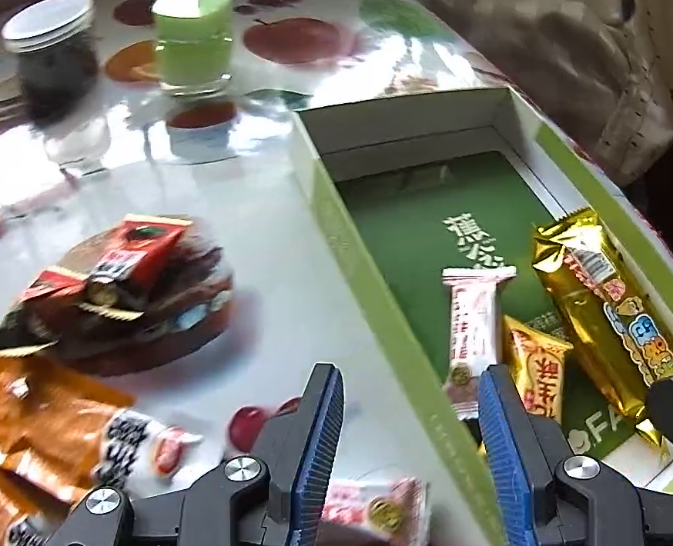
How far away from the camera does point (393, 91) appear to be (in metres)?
0.320

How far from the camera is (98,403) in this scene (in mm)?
171

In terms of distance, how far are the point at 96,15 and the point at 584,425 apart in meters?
0.502

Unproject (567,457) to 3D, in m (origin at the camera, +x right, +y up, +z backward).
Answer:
(0.042, -0.035, -0.076)

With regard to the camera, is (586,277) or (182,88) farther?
(182,88)

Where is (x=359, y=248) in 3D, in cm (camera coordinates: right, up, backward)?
(0.9, 1.0, -19.3)

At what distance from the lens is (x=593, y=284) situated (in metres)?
0.203

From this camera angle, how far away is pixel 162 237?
0.213 m

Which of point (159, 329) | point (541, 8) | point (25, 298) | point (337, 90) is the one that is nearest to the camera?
point (25, 298)

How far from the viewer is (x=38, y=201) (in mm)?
233

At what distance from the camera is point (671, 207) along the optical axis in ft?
2.417

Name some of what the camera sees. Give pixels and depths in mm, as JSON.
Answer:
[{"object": "yellow packet", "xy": [537, 366], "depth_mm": 181}, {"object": "shallow green-rimmed box", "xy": [364, 281], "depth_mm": 198}, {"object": "pink-white bar", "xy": [472, 327], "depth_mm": 190}, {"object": "green cup", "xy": [192, 39], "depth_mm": 261}, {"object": "dark-filled jar", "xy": [52, 51], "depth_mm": 256}, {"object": "pink-white candy", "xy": [380, 512], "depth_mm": 150}]

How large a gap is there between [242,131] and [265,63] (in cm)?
8.2

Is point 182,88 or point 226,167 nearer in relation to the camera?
point 226,167

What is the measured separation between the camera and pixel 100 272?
0.632 ft

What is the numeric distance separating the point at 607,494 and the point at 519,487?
16 mm

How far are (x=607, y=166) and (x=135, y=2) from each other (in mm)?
595

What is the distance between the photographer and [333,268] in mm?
228
